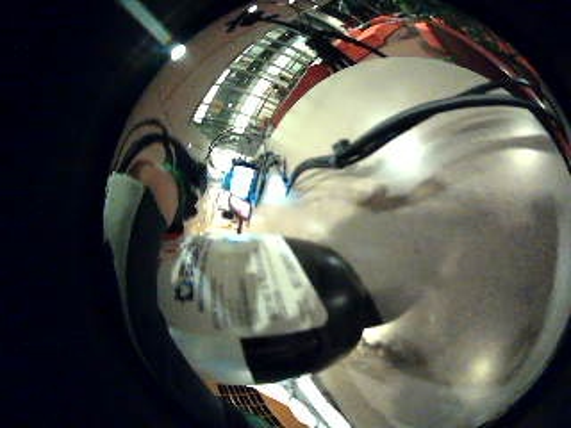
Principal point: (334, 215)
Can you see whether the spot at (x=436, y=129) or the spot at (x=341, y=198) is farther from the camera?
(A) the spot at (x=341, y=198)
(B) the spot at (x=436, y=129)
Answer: (A)
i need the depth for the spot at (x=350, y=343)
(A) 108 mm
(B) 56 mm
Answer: (B)
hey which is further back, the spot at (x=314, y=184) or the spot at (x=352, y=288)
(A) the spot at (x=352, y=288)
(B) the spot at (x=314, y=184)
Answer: (B)
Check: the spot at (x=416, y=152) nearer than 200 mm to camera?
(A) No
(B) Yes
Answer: (B)
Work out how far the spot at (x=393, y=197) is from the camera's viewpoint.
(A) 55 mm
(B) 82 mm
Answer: (B)
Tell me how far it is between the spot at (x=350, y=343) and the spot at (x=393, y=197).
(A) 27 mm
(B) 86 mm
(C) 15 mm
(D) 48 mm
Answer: (B)
